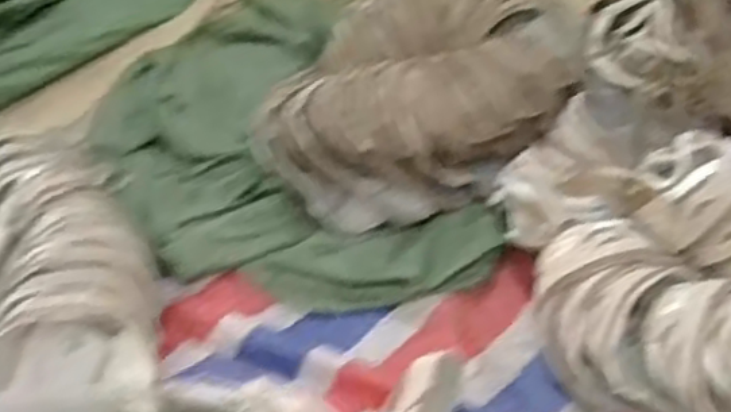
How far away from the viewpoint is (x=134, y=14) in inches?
67.87

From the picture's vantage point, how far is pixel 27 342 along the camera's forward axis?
0.952 meters

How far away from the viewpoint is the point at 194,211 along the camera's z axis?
117.0cm

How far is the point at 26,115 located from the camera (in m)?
1.408

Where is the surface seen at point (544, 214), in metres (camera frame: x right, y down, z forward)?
(0.206, 0.009, 0.962)

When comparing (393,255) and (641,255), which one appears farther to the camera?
(393,255)

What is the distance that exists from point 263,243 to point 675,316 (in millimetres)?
533

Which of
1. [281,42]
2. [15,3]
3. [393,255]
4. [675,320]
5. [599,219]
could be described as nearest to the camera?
[675,320]

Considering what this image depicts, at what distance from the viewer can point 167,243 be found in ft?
3.719

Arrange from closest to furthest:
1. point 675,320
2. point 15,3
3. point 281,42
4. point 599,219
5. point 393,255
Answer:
1. point 675,320
2. point 599,219
3. point 393,255
4. point 281,42
5. point 15,3

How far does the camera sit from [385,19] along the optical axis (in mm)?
1208

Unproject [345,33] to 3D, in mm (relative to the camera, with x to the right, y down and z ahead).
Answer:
(-28, -252, 1228)

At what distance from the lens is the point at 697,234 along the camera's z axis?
2.753 ft

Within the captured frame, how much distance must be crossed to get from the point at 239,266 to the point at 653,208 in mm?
524

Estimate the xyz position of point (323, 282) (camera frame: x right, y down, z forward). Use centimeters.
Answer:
(-5.1, 9.4, 106.1)

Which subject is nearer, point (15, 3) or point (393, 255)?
point (393, 255)

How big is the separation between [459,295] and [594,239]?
19.1 centimetres

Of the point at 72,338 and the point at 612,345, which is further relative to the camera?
the point at 72,338

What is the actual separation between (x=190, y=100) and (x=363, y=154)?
0.370 metres

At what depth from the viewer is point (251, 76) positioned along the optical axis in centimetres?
131.6

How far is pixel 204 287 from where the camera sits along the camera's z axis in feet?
3.586

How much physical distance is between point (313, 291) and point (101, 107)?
0.498 m

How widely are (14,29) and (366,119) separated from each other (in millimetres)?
827
